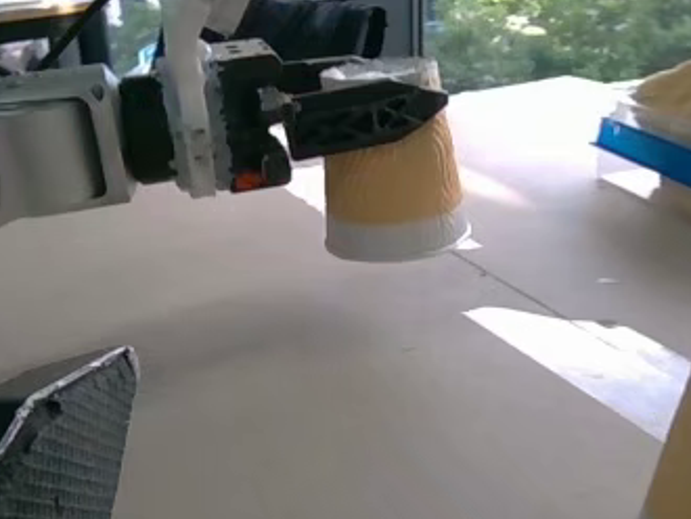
Which is nearest the camera out of the spot at pixel (419, 448) and the spot at pixel (333, 183)? Use a full sentence.
The spot at pixel (419, 448) and the spot at pixel (333, 183) differ in depth, and the closer of them is the spot at pixel (419, 448).

If I'm looking through this camera, how far away is the spot at pixel (172, 17)? Use a full sentence.
The distance from the camera to the spot at pixel (172, 17) is 331 mm.

How far apart, point to point, are the spot at pixel (333, 183) and the spot at pixel (290, 145)? Reply in plain English.
Straight-line distance, the spot at pixel (333, 183) to the spot at pixel (290, 145): 49 mm.

depth of the spot at pixel (279, 344)
Use a full sentence.
Seen from the camera, the spot at pixel (279, 344) lies at a depth of 398 mm.

Can you tell me whether the spot at pixel (333, 109) or the spot at pixel (585, 162) is closer to the camera? Use a full sentence.
Depth-wise, of the spot at pixel (333, 109) and the spot at pixel (585, 162), the nearer is the spot at pixel (333, 109).

